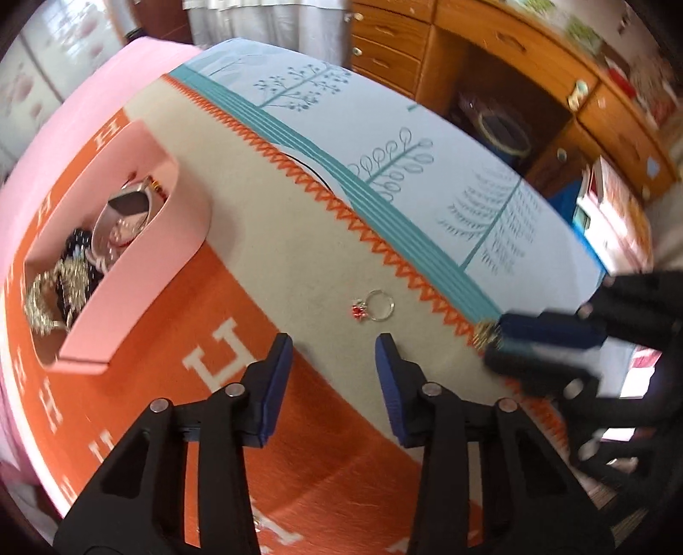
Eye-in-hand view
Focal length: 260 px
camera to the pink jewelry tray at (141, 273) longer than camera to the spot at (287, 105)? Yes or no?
No
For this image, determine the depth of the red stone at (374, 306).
Around 5 inches
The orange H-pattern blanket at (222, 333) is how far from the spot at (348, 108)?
Around 8 inches
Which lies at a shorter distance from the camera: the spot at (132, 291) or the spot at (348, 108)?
The spot at (132, 291)
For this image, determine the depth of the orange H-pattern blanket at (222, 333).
Around 5 inches
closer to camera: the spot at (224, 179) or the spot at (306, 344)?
The spot at (306, 344)
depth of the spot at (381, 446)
Around 4 inches
